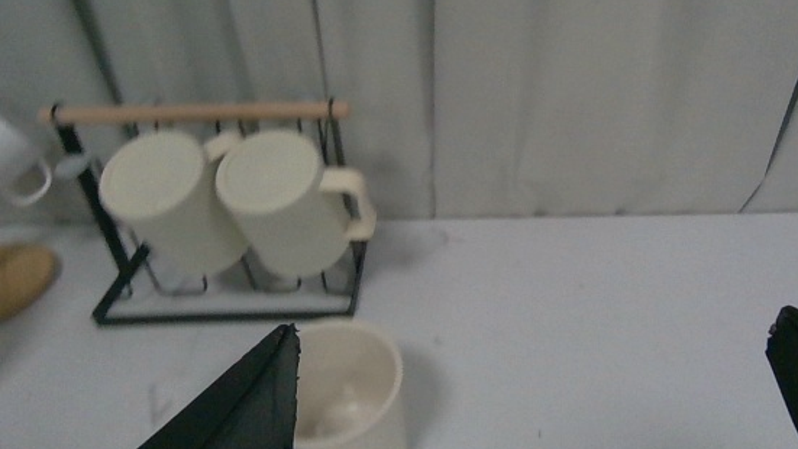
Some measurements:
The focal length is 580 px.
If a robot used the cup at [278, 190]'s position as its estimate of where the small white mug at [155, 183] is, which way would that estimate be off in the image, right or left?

Right

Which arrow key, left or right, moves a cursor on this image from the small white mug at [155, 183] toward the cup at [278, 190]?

Right

